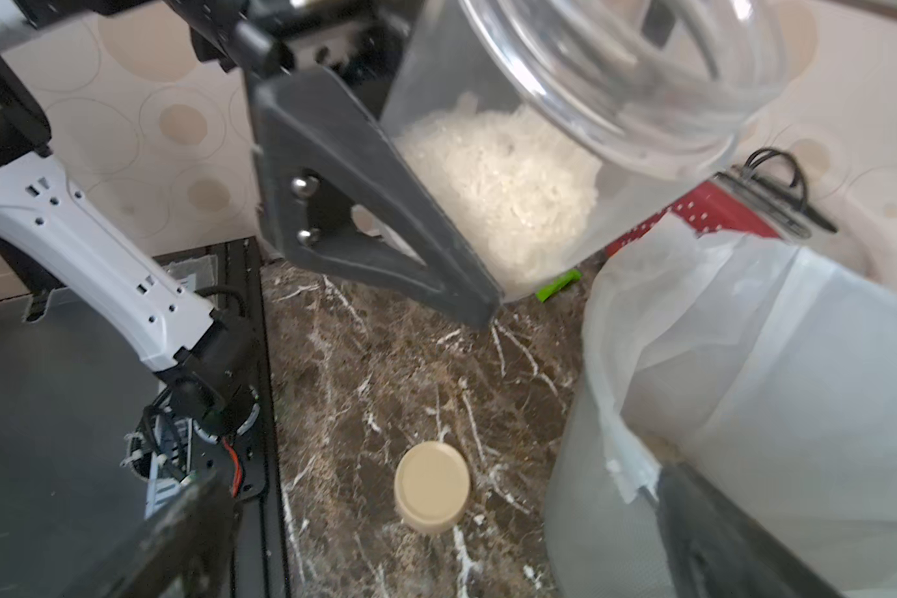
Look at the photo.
Moving from the jar to the beige lid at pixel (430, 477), does the horizontal pixel coordinate increase? No
To stack the beige lid on top of the jar, which way across the picture must the beige lid be moved, right or left? Right
With fake shallow focus locked on the nearest part of the scene, which of the beige lid or the jar would look crisper? The jar
